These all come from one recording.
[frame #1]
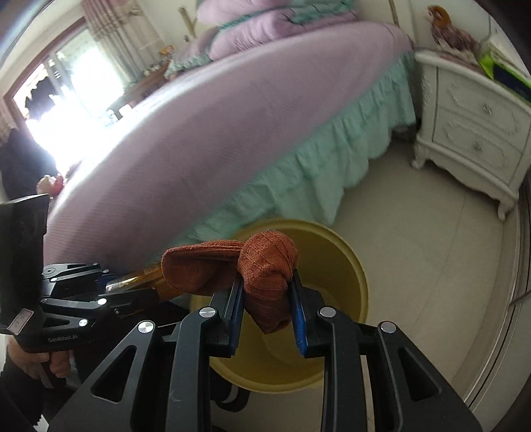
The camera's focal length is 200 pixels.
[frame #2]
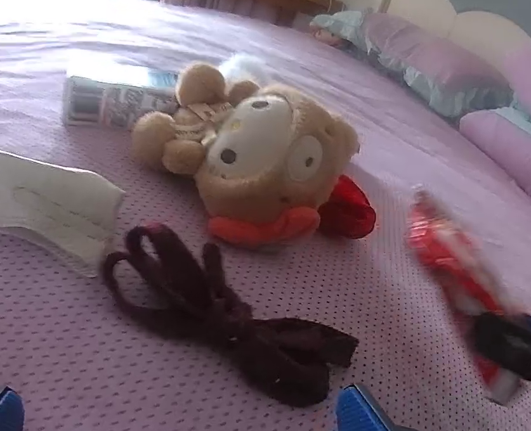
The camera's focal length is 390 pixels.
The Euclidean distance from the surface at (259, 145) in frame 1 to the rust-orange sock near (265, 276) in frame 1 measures 23.5 cm.
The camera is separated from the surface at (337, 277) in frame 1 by 37.2 cm.
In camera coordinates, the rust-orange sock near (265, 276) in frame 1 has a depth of 9.9 cm.
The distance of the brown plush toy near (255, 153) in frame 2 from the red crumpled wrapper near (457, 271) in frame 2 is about 11.0 cm.
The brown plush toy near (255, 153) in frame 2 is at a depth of 19.5 cm.
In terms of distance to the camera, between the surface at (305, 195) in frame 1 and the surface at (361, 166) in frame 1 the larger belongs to the surface at (361, 166) in frame 1.
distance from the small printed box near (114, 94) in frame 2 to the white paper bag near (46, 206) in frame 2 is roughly 12.8 cm
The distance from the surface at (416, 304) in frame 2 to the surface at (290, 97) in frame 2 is 14.9 cm.
